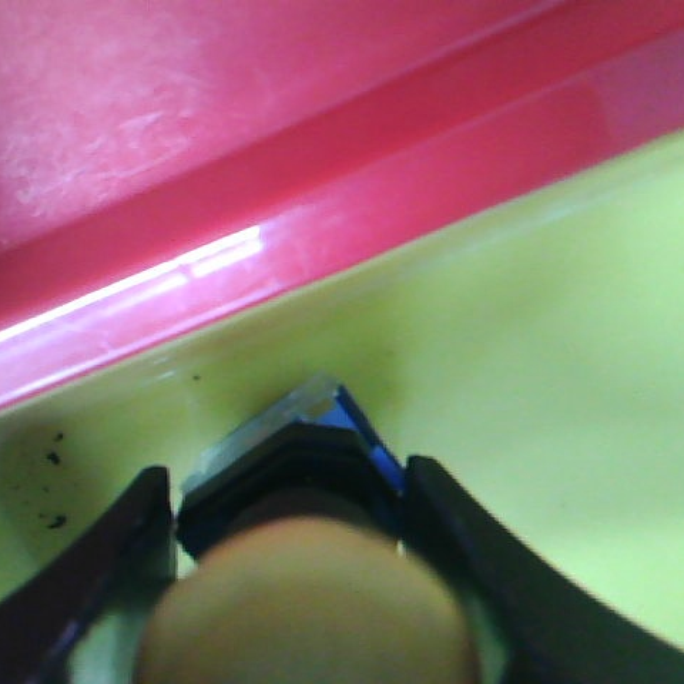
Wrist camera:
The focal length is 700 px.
gripper advance to level with the red tray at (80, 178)	3.7 centimeters
required vertical gripper shift to the red tray, wrist frame	up: 5.0 centimeters
L/R of the red tray w.r.t. gripper	left
